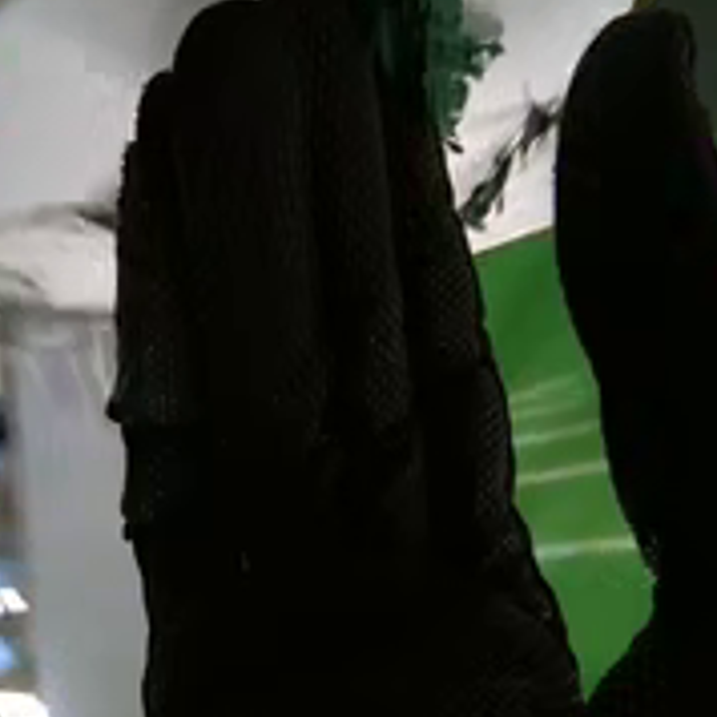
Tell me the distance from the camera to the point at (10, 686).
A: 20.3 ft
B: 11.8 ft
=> B: 11.8 ft
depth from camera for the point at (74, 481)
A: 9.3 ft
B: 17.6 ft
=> A: 9.3 ft
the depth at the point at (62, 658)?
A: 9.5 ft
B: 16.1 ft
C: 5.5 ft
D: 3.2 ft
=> A: 9.5 ft
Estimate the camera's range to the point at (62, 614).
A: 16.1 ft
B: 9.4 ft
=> B: 9.4 ft
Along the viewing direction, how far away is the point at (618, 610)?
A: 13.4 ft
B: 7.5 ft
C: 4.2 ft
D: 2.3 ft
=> C: 4.2 ft
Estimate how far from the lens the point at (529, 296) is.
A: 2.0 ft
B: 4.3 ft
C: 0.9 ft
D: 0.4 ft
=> B: 4.3 ft
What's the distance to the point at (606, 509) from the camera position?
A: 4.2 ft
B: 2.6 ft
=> A: 4.2 ft
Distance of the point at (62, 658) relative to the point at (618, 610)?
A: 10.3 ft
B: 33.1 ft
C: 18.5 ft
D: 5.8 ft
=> A: 10.3 ft
